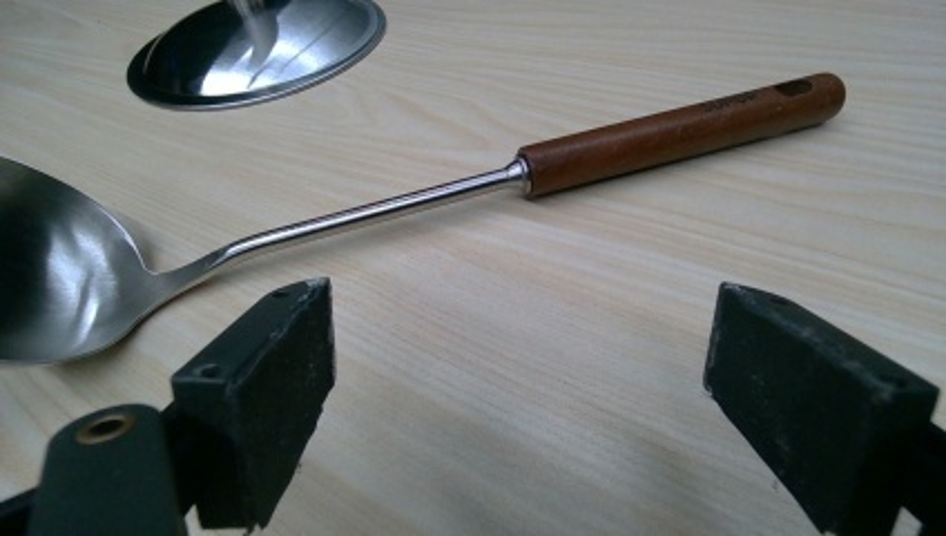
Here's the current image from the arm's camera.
If the column index for the ladle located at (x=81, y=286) were accidentally copied from the wooden handle, would it be too large or too small, with columns numbered left to right?
[A] too large
[B] too small
A
To crop the wooden handle out of the photo while keeping the ladle, which edge should you trim from: bottom or top?
[A] top
[B] bottom
A
In which direction, leftward or rightward from the camera, would a sideways sweep of the wooden handle bring it into contact with the ladle?
[A] rightward
[B] leftward
B
